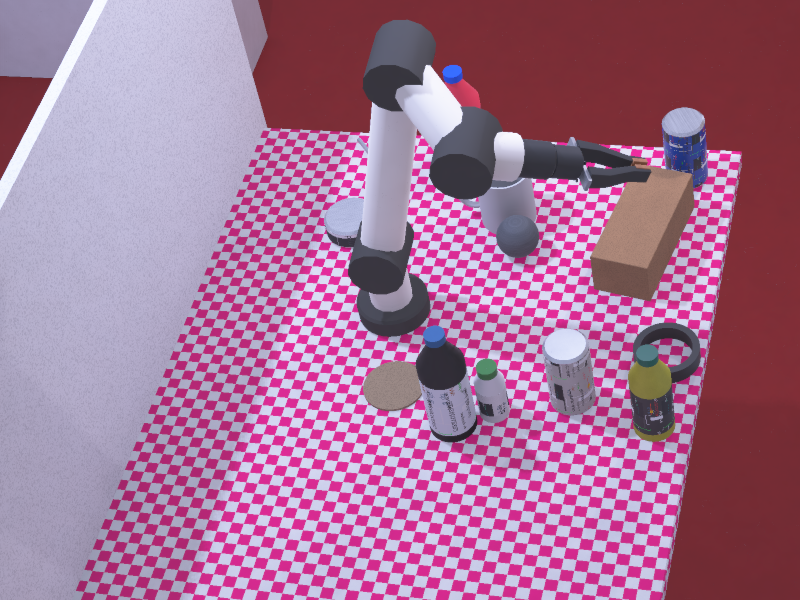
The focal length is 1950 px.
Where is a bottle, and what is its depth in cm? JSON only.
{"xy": [445, 388], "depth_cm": 271.2}
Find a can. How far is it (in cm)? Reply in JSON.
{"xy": [569, 371], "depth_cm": 272.3}
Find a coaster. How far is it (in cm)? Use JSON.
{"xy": [392, 386], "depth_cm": 288.5}
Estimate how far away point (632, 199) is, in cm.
296.9
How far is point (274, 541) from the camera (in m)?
2.732
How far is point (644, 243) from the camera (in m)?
2.903
